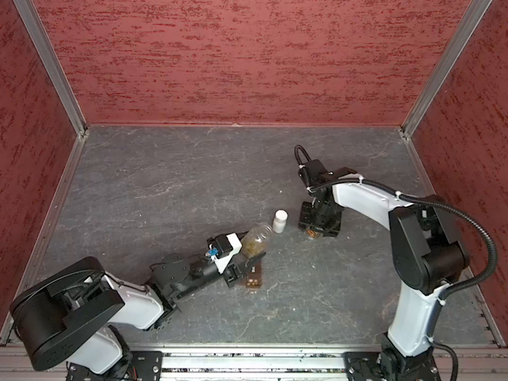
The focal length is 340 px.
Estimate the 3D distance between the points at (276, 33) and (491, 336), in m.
0.94
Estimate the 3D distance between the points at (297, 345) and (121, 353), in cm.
40.0
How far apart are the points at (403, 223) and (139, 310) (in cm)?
45.4
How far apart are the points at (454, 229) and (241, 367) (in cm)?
54.0
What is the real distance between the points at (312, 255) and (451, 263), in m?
0.44
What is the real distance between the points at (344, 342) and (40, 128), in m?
1.01
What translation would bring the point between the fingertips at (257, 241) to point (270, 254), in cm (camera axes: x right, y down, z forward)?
5.0, 7.8, 17.7
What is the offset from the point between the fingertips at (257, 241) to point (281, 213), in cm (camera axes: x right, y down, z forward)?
8.1, -3.5, 18.1
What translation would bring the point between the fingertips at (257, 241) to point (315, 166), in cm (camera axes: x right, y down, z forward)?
14.5, -16.6, 7.0
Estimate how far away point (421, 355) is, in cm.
64.3
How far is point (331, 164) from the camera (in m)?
1.15
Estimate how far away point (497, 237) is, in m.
0.86
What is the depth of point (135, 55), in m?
1.05
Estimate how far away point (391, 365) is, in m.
0.67
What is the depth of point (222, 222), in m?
1.00
